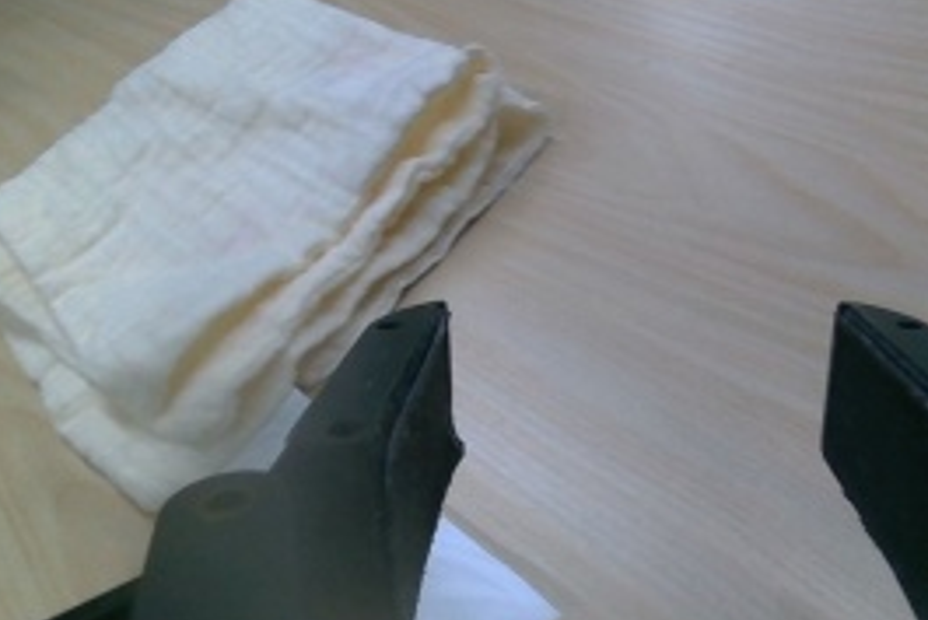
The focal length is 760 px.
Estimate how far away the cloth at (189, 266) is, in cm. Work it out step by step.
True size ≈ 15.0 cm
Opposite edges: (47, 409), (416, 40)
Size in the image = √((416 - 47)² + (409 - 40)²) = 522 px
Depth = focal length × true size / size in the image = 760 × 15.0 / 522 = 21.8 cm
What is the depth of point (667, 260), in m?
0.20
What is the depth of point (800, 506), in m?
0.16
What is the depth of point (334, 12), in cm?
25.1
